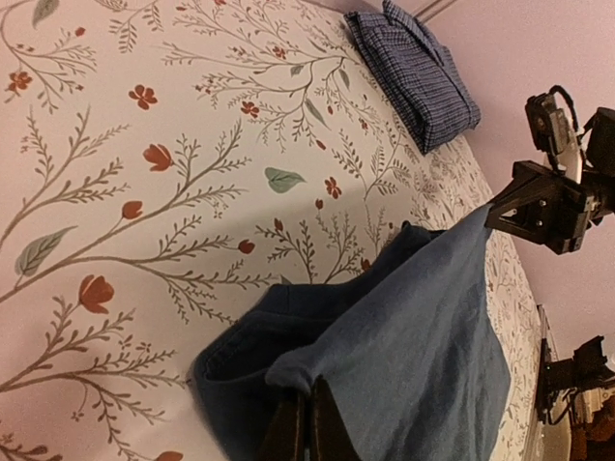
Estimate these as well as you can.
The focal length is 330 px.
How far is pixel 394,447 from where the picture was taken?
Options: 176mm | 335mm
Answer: 176mm
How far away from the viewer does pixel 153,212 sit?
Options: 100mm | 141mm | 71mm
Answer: 141mm
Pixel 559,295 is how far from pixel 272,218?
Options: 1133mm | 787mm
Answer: 787mm
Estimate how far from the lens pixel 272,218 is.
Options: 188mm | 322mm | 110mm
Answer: 188mm
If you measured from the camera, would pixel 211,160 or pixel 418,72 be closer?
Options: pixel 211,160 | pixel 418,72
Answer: pixel 211,160
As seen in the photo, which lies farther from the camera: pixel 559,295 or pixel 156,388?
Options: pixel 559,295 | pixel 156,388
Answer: pixel 559,295
